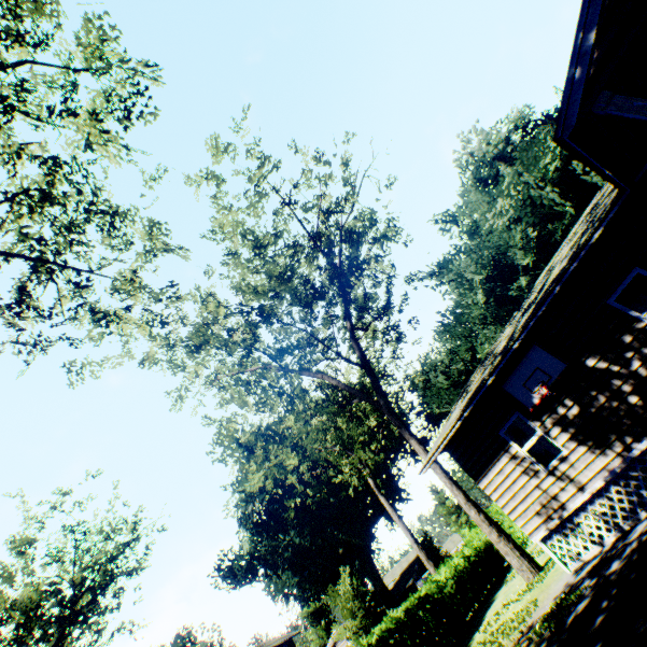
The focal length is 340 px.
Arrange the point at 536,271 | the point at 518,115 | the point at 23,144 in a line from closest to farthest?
the point at 23,144
the point at 536,271
the point at 518,115

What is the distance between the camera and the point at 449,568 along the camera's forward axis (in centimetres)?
1926

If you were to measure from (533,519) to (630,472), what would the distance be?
10.4ft

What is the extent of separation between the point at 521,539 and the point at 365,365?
1666 cm

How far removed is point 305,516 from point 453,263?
110 ft

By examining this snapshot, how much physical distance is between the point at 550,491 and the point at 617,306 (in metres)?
5.65

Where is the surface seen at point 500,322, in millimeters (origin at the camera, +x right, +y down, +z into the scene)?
(15440, -130, 30444)

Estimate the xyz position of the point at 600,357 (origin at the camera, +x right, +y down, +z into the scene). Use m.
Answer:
(7.27, 0.90, 9.19)

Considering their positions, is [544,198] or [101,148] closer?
[101,148]

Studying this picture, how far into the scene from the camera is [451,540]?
3160 inches

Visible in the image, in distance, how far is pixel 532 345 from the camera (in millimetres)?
10062

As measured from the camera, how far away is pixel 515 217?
99.8ft

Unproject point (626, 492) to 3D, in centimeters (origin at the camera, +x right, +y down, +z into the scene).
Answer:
(1098, 613, 1277)

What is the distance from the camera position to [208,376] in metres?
23.1

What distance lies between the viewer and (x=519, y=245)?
2805 cm

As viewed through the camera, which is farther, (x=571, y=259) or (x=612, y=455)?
(x=612, y=455)

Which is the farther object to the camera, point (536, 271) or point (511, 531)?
point (536, 271)

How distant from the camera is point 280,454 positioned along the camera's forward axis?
37.5 m

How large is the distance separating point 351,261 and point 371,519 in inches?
1320

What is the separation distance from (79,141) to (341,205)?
1328 cm

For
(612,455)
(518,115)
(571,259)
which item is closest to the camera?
(571,259)

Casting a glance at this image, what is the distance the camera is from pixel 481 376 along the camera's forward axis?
39.5ft

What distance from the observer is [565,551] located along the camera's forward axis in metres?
10.2
